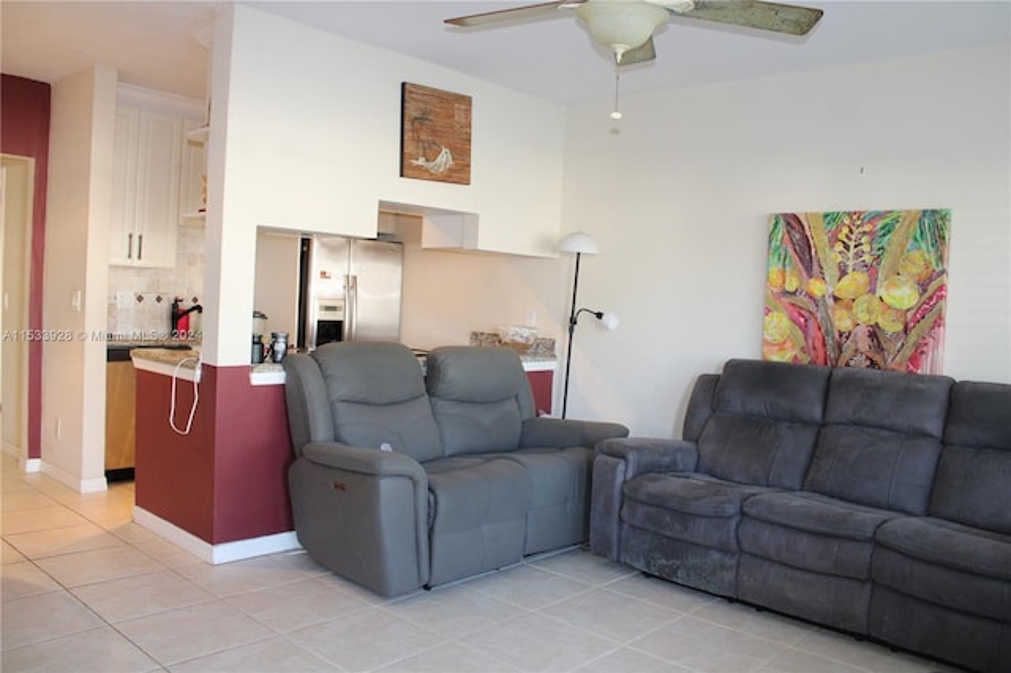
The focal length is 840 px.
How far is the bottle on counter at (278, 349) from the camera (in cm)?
417.2
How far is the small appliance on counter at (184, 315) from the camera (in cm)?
593.4
